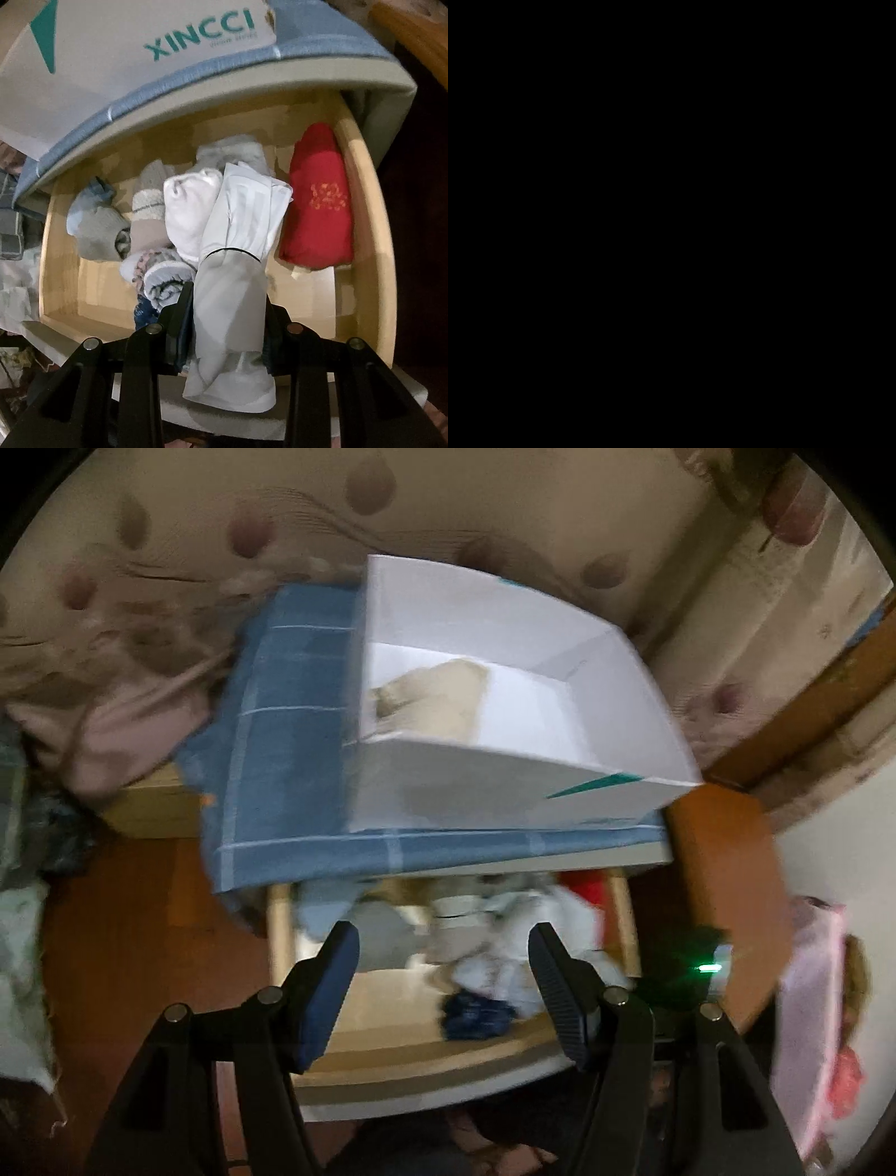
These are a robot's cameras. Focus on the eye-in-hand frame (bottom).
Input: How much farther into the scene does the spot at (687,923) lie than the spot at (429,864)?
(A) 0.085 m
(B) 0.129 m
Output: A
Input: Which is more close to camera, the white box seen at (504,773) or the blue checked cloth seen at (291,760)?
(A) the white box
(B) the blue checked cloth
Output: A
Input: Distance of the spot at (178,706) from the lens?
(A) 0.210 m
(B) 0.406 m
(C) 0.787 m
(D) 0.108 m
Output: B
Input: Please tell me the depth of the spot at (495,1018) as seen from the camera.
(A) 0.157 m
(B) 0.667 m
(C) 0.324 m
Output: C
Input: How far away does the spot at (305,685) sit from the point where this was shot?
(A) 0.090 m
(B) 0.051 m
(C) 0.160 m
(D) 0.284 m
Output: D
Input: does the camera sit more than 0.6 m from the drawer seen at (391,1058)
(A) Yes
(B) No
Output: B
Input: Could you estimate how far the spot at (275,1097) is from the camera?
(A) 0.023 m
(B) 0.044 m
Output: B
